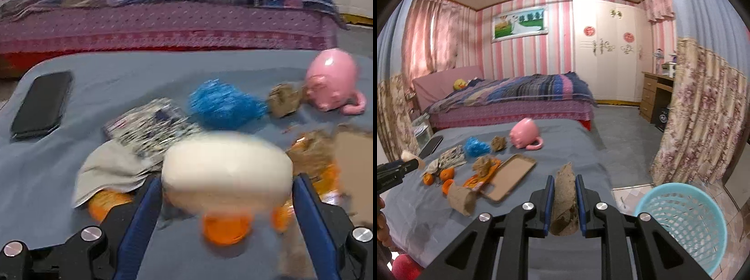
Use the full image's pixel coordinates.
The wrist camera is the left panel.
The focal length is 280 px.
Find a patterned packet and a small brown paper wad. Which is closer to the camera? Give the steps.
Patterned packet: at (151, 129), depth: about 32.2 cm
Small brown paper wad: at (285, 100), depth: about 36.2 cm
Depths: 32.2 < 36.2
Answer: patterned packet
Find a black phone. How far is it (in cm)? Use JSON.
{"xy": [43, 104], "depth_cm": 35.7}
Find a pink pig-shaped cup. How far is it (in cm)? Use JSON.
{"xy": [335, 88], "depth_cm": 36.4}
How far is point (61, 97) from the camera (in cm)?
37.3
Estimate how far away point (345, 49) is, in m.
1.95
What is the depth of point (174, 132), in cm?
32.2
